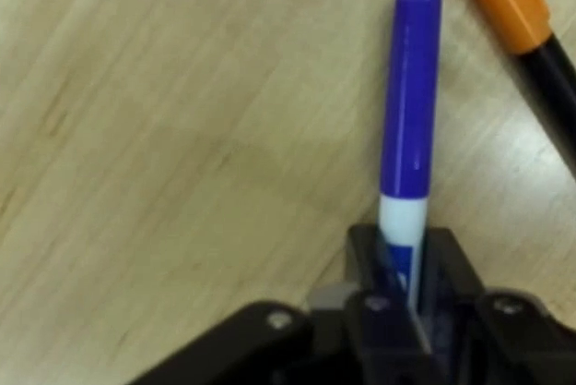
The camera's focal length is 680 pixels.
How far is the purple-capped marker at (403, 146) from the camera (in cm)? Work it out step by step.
Actual size: about 1.1 cm
Opposite edges: (381, 145), (432, 148)
Size in pixels = sqrt((432 - 381)^2 + (148 - 145)^2) = 51 px
Distance = focal length * actual size / size in pixels = 680 * 1.1 / 51 = 14.7 cm
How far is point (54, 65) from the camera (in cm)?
14.8
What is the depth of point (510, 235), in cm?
17.3
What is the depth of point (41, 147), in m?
0.153
